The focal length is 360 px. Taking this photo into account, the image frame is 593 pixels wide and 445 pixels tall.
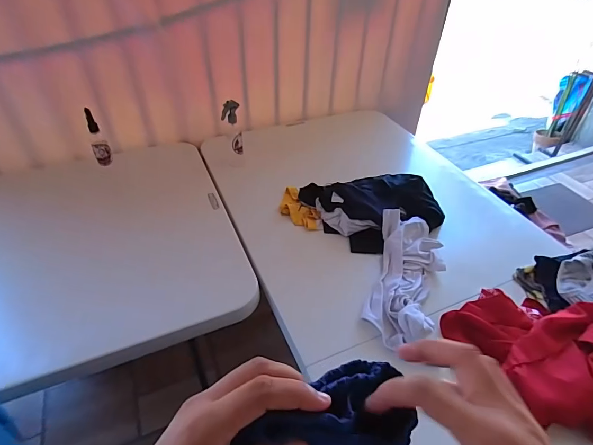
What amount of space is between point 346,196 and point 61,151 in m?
0.901

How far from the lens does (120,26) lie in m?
1.003

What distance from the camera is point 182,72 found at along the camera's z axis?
115.4cm

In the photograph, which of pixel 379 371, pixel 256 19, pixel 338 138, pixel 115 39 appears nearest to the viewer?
pixel 379 371

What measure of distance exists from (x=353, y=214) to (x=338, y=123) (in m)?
0.704

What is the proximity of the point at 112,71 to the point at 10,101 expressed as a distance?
0.275m

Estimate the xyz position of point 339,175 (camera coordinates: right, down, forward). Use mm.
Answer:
(188, -209, 1606)

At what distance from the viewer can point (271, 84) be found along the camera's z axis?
130.9 centimetres

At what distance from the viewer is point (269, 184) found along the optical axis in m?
1.176

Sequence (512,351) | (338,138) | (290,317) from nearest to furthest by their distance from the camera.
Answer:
1. (512,351)
2. (290,317)
3. (338,138)

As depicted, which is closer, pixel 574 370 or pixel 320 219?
pixel 574 370

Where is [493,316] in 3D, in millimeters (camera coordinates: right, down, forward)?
(390, 185, 721)

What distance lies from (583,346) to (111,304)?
1873mm

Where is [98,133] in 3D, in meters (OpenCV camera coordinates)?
(-0.585, -0.262, 1.074)

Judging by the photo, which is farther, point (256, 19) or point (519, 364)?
point (256, 19)

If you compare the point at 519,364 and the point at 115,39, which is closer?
the point at 519,364

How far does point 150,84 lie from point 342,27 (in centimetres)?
68.6

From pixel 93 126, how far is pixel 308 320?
0.813 m

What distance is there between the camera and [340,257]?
0.924 meters

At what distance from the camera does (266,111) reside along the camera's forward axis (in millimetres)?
1360

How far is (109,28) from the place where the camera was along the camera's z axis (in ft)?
3.262

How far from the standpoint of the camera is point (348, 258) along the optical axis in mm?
917

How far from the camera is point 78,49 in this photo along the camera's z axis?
0.976m
